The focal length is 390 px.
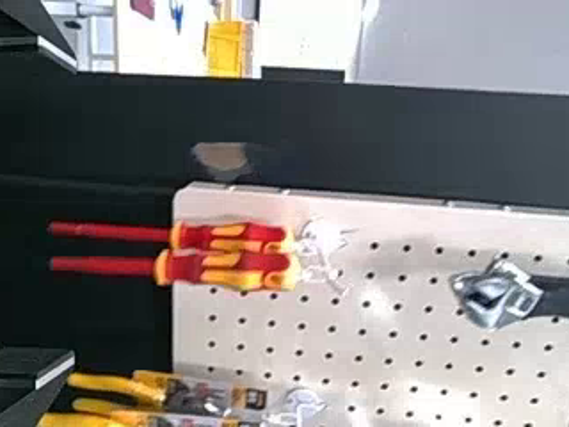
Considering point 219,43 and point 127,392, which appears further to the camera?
point 219,43

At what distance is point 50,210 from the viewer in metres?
0.402

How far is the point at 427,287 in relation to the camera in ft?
1.190

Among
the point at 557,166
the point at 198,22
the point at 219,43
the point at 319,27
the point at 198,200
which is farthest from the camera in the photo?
the point at 319,27

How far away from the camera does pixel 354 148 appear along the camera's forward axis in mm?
376

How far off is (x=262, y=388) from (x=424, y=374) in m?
0.161

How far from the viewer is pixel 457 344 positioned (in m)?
0.376

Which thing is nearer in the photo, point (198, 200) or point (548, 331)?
point (198, 200)

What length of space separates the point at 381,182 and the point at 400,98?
0.261ft

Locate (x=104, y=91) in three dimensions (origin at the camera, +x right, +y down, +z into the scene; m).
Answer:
(-0.180, -0.122, 0.372)

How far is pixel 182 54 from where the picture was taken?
133.9cm

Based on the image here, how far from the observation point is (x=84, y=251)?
0.412 m

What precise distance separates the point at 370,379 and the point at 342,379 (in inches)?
1.10

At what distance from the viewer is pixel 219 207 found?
0.347m

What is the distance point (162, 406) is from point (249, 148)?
0.867ft

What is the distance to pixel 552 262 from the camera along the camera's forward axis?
1.169 ft

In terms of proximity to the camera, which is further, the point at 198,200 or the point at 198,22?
the point at 198,22

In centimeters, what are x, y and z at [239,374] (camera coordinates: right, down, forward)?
(-4.7, 16.4, 38.8)

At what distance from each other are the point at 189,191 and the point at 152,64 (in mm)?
860

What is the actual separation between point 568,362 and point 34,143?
0.574m

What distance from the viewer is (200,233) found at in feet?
1.021

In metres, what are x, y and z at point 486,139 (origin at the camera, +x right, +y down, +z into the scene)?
(0.187, -0.069, 0.369)

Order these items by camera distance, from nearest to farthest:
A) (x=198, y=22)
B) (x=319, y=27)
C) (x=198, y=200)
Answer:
(x=198, y=200), (x=198, y=22), (x=319, y=27)
